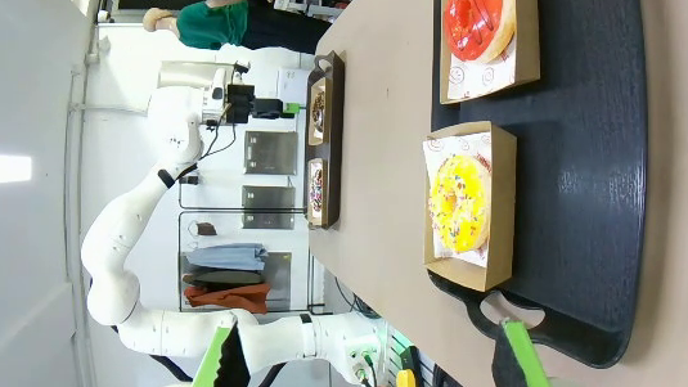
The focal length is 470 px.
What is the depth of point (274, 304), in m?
4.367
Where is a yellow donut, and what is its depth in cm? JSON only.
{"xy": [462, 187], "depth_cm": 41.3}
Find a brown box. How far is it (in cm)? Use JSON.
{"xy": [473, 277], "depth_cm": 39.9}
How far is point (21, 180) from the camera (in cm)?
259.1
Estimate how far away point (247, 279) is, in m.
4.223
